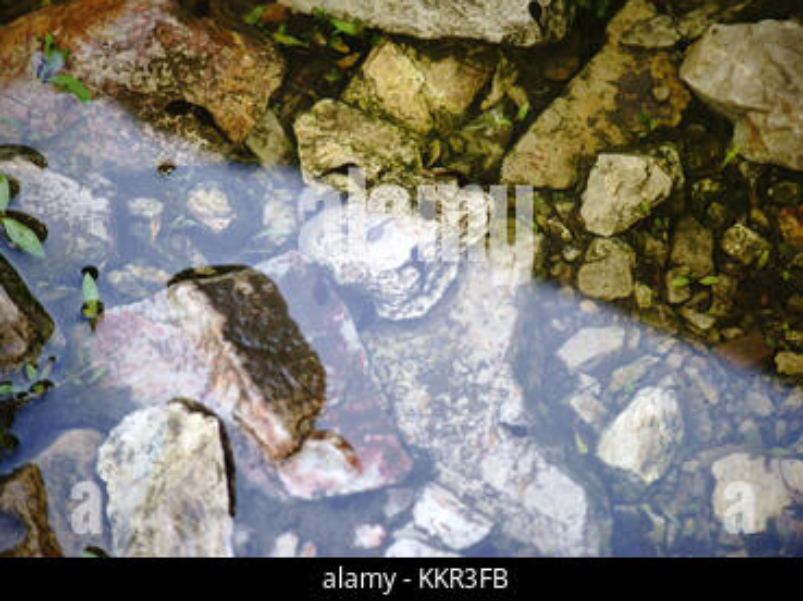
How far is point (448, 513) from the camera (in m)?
2.203
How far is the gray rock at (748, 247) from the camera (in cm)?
251.4
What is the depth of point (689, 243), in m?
2.551
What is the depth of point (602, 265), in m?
2.551
